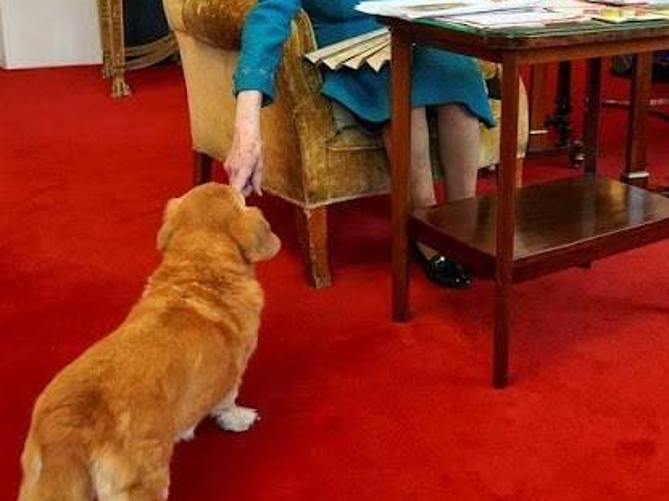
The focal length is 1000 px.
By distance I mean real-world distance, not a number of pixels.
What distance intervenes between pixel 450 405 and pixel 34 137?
7.71 ft

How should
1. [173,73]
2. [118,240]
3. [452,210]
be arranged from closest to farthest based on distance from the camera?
[452,210], [118,240], [173,73]

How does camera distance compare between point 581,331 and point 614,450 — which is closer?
point 614,450

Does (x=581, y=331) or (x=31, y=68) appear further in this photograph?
(x=31, y=68)

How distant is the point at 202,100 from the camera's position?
2613 mm

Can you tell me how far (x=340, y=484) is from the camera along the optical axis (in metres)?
1.54

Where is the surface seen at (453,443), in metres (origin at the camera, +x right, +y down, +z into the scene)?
(0.19, 0.31, 1.64)

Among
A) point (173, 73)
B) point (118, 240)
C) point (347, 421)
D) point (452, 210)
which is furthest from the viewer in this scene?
point (173, 73)

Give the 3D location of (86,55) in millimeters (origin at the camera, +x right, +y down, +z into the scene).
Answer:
(-1233, -972, 5054)

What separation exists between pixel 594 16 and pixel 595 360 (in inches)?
25.7

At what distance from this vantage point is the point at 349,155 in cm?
222

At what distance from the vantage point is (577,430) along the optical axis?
167 centimetres

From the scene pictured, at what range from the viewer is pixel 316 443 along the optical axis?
1651 millimetres

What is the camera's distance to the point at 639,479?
1526mm

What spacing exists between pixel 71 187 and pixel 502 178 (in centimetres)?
172

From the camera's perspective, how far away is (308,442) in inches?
65.3

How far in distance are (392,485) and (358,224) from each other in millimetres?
1249

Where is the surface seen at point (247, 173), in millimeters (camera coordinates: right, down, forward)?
(-163, -146, 1902)

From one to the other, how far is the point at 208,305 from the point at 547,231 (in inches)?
28.9

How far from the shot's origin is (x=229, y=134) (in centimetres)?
248

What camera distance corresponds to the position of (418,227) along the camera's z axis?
6.52 ft

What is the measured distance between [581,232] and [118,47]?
2.88 m

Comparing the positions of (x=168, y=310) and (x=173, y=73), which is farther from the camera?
(x=173, y=73)
